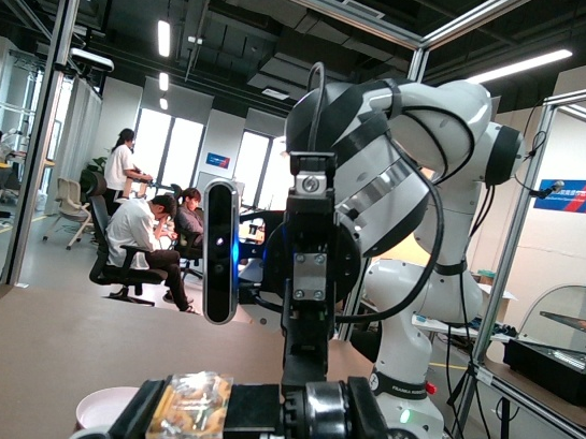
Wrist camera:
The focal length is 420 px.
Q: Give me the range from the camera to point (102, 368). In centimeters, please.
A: 89.8
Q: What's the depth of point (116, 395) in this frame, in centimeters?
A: 77.4
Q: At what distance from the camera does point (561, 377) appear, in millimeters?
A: 1576
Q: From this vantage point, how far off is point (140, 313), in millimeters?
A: 1316
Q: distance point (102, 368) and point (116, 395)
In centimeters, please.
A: 15.0
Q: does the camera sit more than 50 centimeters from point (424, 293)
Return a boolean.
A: True
